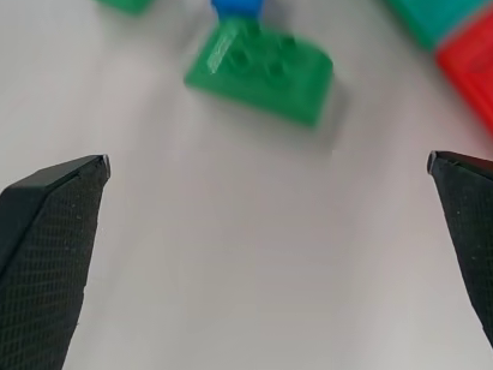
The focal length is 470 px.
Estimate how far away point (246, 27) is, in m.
0.207
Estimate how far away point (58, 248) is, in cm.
7.6
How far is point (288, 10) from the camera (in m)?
0.240
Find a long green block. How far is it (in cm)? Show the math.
Pixel: (260, 67)
Edges: (203, 47), (328, 88)
Span in the image = √((328 - 203)² + (88 - 47)²) = 132 px
Actual span ≈ 5.9 cm
Distance from the camera = focal length × actual span / span in the image = 470 × 5.9 / 132 = 21.0 cm
